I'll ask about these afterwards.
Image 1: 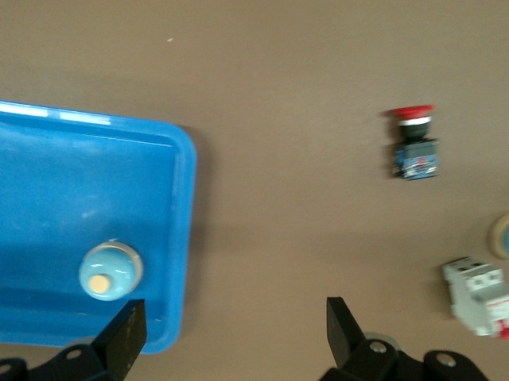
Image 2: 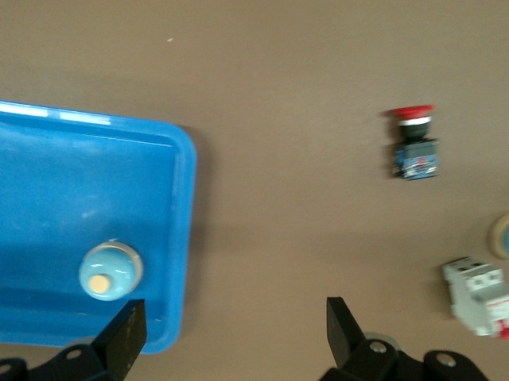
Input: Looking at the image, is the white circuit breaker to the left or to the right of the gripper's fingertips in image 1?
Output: right
